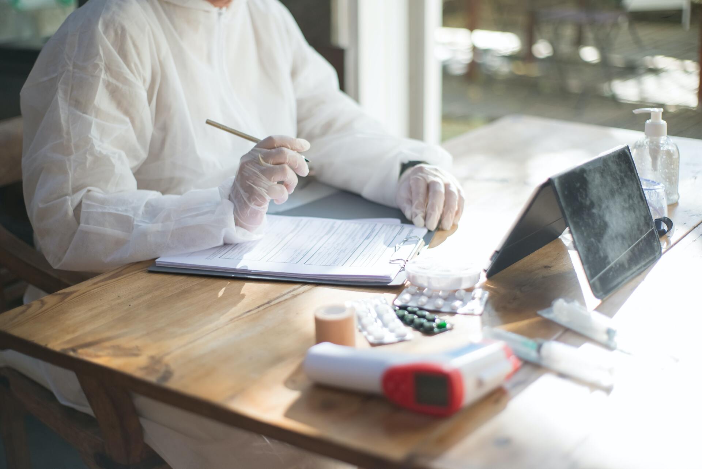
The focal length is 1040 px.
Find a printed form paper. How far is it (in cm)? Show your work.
Pixel: (314, 248)
Edges: (156, 261), (419, 240)
Apparent size = sqrt((419 - 156)^2 + (261 - 240)^2) = 264 px
True size ≈ 28.3 cm
Depth = focal length * true size / apparent size = 1040 * 28.3 / 264 = 111.5 cm
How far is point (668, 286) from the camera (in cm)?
102.8
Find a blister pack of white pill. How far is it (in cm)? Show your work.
Pixel: (444, 300)
Edges: (396, 297), (486, 303)
Apparent size = sqrt((486 - 396)^2 + (303 - 297)^2) = 90 px
True size ≈ 8.7 cm
Depth = focal length * true size / apparent size = 1040 * 8.7 / 90 = 100.5 cm
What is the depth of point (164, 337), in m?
0.943
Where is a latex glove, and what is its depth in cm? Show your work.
Pixel: (267, 177)
Edges: (235, 222), (295, 138)
Apparent size = sqrt((295 - 235)^2 + (222 - 138)^2) = 103 px
True size ≈ 11.1 cm
Depth = focal length * true size / apparent size = 1040 * 11.1 / 103 = 112.1 cm
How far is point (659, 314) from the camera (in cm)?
97.4
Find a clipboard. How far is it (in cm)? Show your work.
Pixel: (319, 208)
Edges: (147, 269), (433, 231)
Apparent size = sqrt((433 - 147)^2 + (269 - 231)^2) = 289 px
True size ≈ 36.1 cm
Depth = focal length * true size / apparent size = 1040 * 36.1 / 289 = 129.9 cm
